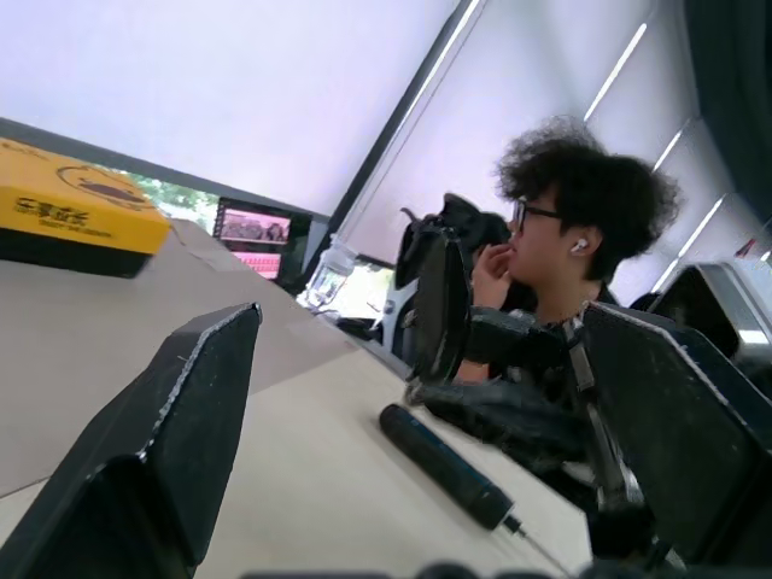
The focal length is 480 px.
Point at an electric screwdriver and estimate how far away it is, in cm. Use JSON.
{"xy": [444, 465], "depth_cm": 50.8}
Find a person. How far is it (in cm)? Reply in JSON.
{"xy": [566, 240], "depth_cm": 79.5}
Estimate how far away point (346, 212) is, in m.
1.255
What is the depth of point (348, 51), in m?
1.015
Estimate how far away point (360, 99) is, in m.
1.110
